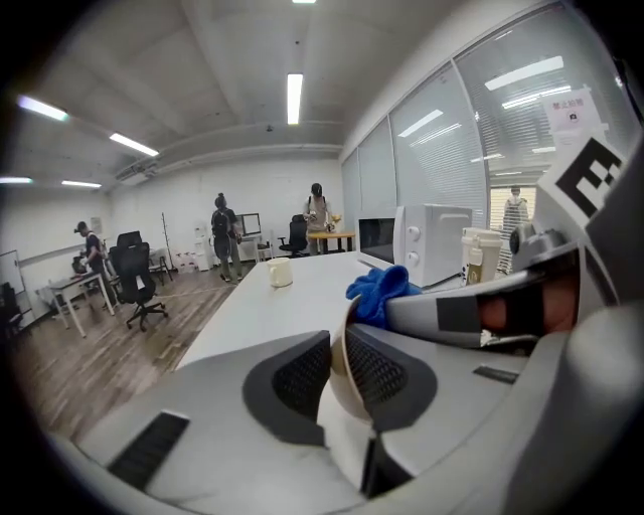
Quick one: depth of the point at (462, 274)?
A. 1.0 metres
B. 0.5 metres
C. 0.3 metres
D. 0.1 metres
C. 0.3 metres
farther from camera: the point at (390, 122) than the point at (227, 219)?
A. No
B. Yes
A. No
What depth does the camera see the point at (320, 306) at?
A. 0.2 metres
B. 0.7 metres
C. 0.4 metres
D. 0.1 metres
C. 0.4 metres
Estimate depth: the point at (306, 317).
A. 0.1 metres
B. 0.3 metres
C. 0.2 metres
B. 0.3 metres
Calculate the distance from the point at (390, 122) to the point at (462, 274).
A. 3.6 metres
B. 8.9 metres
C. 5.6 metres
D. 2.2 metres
D. 2.2 metres
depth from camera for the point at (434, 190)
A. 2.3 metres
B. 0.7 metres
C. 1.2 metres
C. 1.2 metres
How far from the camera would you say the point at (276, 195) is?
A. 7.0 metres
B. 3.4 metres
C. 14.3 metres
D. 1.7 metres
B. 3.4 metres
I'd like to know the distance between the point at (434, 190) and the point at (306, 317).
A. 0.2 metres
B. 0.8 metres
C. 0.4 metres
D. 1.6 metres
D. 1.6 metres
